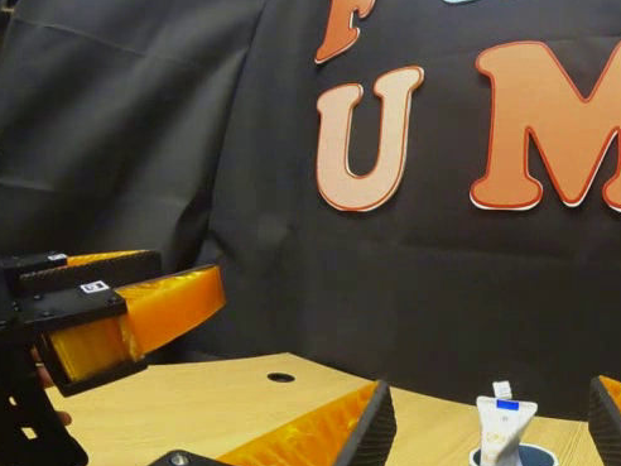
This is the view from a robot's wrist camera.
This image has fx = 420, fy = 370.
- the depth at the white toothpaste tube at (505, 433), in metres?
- about 0.241 metres
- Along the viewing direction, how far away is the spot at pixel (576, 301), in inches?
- about 18.7 inches
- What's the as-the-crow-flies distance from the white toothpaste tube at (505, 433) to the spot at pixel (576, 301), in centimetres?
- about 33.7 centimetres
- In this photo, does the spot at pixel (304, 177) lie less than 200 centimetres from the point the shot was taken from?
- yes
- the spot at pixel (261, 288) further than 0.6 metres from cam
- yes
